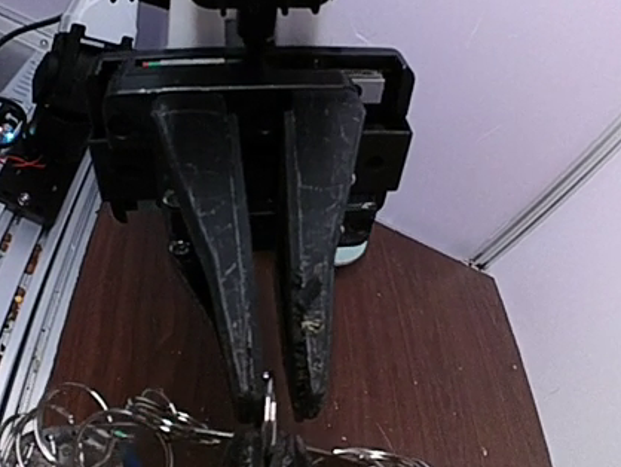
> the depth at the spot at pixel (263, 449)? Round it.
It's 9 cm away.
> Please tell me the depth of the spot at pixel (236, 103) as seen from the camera. Round it.
13 cm or so.
> Tell me the distance from the viewpoint to the spot at pixel (3, 165). Round it.
I'd say 41 cm.
> I need the depth offset of the spot at pixel (554, 286) relative to the spot at pixel (14, 307), please. Round it.
Just about 45 cm.
> How far is the spot at pixel (510, 137) from where the picture was taken? Round it.
The spot at pixel (510, 137) sits about 78 cm away.
